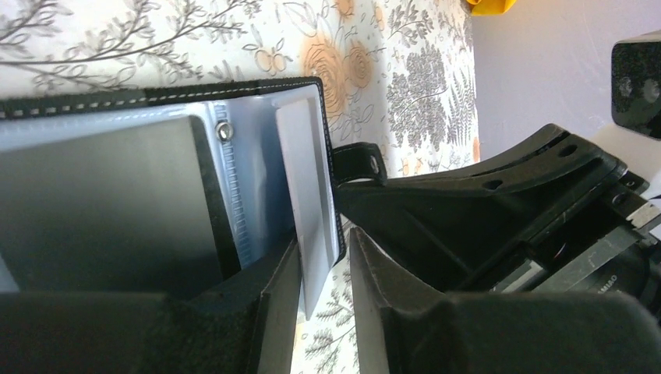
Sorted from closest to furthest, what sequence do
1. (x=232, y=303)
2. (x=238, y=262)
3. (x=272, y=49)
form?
(x=232, y=303) → (x=238, y=262) → (x=272, y=49)

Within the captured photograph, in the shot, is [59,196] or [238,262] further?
[238,262]

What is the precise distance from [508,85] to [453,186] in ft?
1.394

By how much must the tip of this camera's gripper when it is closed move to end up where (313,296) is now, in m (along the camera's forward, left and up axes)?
(0.010, 0.007, -0.032)

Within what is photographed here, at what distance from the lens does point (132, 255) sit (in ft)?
0.340

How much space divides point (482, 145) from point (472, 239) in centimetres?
43.0

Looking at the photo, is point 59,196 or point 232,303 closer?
point 232,303

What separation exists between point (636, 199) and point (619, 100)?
0.066 meters

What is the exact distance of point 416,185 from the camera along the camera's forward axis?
16.9cm

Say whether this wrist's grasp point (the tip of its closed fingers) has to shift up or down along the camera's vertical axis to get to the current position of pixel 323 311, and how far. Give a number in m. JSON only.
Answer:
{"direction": "down", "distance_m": 0.050}

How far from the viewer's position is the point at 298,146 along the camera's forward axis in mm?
139

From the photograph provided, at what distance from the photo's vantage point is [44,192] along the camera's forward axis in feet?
0.289

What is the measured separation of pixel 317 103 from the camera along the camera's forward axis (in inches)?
6.25

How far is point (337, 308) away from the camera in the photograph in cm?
20.3

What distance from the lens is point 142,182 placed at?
10.5 cm

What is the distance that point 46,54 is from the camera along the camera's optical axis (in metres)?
0.089

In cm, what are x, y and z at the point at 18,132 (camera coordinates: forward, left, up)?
(8.4, 7.9, 1.5)

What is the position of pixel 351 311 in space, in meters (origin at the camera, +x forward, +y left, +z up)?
(0.215, -0.012, -0.078)

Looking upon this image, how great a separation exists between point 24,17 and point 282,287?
0.096m

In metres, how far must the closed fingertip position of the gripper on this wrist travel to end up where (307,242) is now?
0.010

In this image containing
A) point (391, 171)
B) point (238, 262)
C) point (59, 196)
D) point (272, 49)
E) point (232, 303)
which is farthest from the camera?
point (391, 171)

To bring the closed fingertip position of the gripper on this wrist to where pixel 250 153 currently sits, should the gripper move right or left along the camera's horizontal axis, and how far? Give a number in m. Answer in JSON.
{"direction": "left", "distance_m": 0.030}

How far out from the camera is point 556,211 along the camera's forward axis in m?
0.143

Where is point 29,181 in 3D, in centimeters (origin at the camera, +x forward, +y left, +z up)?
(8.6, 7.8, 0.2)

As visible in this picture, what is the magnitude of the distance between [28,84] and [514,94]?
0.556m

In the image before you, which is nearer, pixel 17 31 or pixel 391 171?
pixel 17 31
